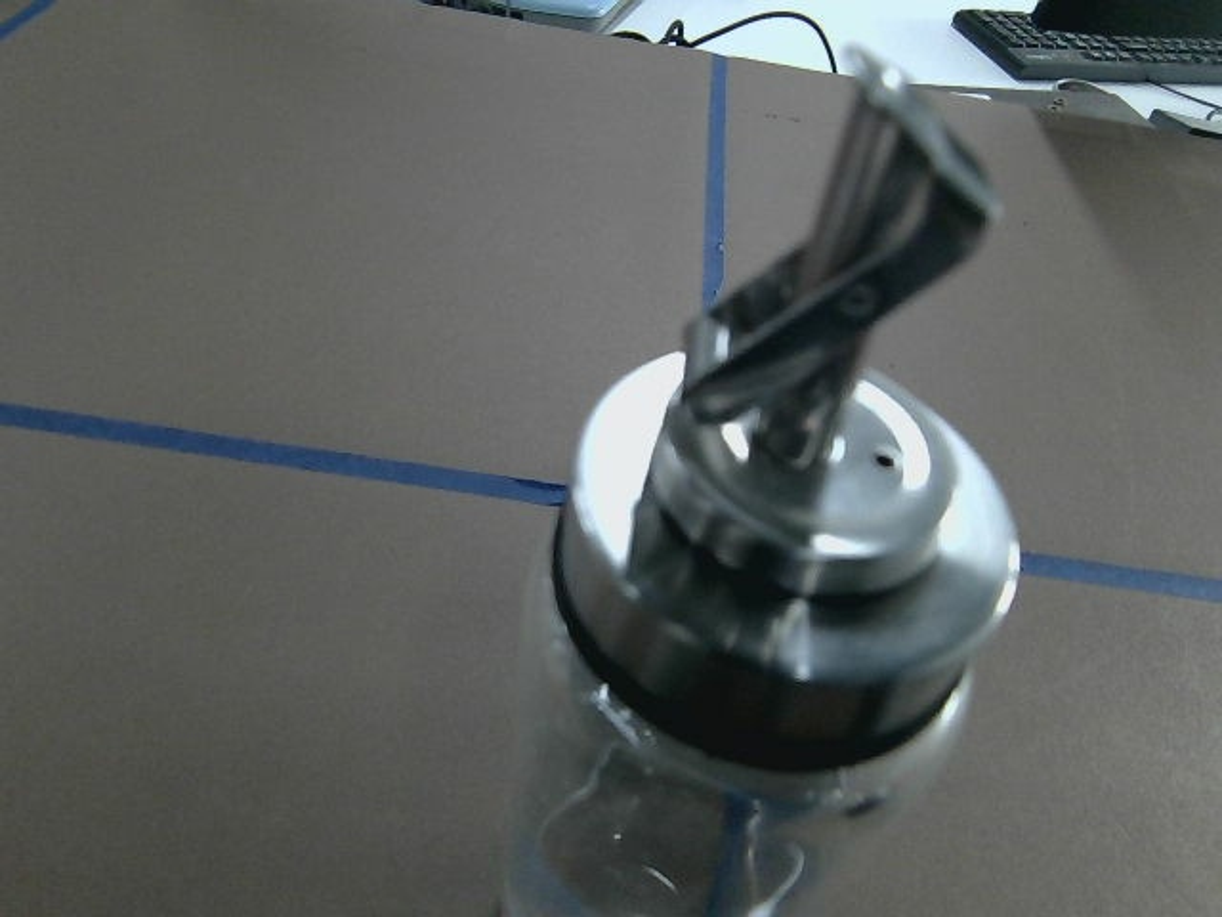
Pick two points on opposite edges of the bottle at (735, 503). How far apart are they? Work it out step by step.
Actual span ~ 5.4 cm
Opposite edges: (578, 447), (1008, 600)
Span in pixels = sqrt((1008 - 578)**2 + (600 - 447)**2) = 456 px
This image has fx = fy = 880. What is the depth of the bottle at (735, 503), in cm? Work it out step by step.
Depth = focal length * actual span / span in pixels = 880 * 5.4 / 456 = 10.4 cm
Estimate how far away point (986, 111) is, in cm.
57.7
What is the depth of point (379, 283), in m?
0.377
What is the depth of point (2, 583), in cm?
25.8
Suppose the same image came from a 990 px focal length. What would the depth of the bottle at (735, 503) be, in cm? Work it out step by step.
Depth = focal length * actual span / span in pixels = 990 * 5.4 / 456 = 11.7 cm
